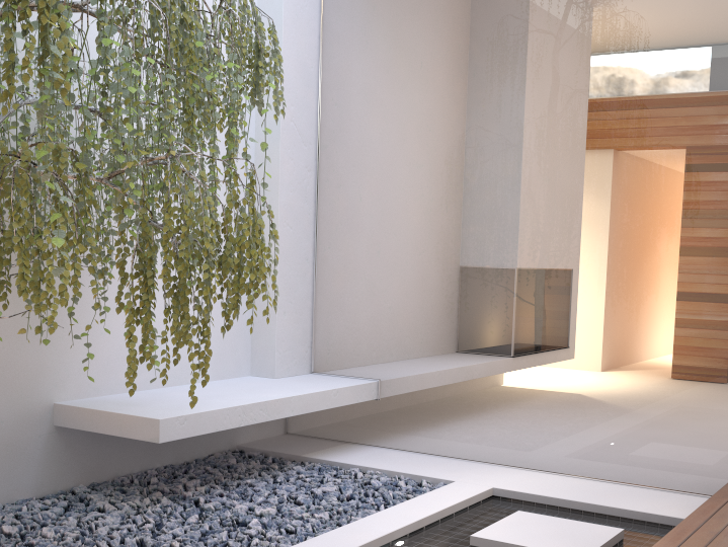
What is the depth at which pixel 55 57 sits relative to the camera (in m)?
2.44

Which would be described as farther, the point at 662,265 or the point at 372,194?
the point at 372,194

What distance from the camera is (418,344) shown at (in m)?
4.77

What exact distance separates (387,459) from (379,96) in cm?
201

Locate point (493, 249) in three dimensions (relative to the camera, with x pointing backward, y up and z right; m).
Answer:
(-4.48, 0.13, 0.67)

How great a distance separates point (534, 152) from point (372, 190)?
1038mm

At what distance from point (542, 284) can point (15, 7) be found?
8.74 feet

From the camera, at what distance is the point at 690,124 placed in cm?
382

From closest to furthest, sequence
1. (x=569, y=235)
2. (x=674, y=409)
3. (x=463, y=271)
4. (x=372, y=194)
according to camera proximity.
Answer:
(x=674, y=409)
(x=569, y=235)
(x=463, y=271)
(x=372, y=194)

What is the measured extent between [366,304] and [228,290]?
76.3 inches

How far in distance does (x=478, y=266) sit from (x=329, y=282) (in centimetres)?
101

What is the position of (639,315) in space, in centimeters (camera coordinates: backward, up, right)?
(-396, -19, 131)

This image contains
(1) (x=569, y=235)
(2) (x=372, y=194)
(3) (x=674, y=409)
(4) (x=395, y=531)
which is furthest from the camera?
(2) (x=372, y=194)

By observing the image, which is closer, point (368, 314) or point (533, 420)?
point (533, 420)

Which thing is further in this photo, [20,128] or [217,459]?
[217,459]

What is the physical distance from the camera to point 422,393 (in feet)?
15.6

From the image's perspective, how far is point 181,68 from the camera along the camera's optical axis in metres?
3.20

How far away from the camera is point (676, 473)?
3.82 metres

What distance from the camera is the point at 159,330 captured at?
184 inches

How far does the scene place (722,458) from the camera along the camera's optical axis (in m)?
3.68

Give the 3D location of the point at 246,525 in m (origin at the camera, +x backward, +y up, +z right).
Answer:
(-3.70, -1.06, -0.47)

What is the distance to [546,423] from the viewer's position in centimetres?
427

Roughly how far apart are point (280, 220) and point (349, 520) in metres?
1.93
